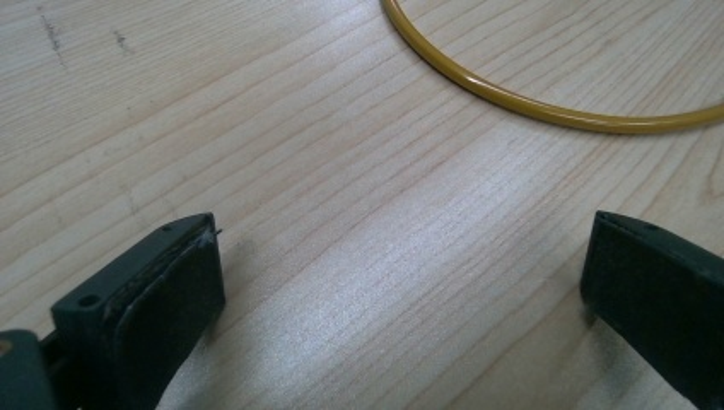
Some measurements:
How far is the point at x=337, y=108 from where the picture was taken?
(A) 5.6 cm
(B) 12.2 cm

B

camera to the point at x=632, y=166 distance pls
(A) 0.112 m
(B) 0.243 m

A

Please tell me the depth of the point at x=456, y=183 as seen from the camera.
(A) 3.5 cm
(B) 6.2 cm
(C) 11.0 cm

C

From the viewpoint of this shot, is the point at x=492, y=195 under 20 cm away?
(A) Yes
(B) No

A

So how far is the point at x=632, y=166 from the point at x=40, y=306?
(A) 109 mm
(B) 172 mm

B

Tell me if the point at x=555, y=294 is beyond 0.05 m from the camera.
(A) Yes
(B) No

A

